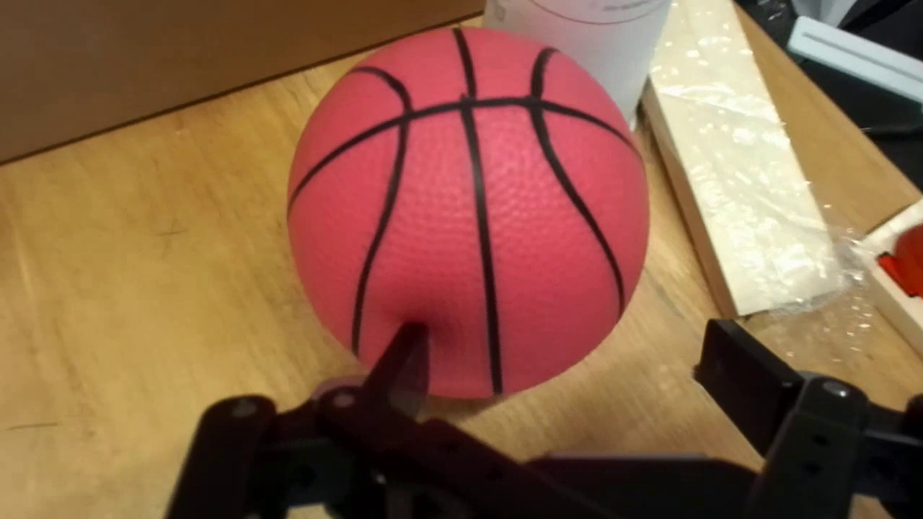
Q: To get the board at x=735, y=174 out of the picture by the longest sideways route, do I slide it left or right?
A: left
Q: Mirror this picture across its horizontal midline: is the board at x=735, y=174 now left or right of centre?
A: right
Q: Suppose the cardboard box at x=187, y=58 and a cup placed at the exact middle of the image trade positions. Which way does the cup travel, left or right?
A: left
